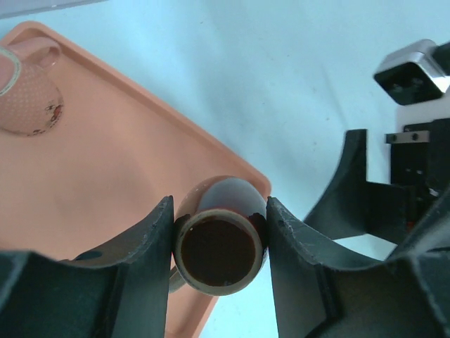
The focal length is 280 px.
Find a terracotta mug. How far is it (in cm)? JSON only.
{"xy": [30, 98], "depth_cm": 23.9}
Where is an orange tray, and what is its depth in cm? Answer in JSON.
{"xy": [79, 182], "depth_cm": 30.3}
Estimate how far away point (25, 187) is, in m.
0.287
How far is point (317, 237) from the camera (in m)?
0.091
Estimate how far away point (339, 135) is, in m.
0.432
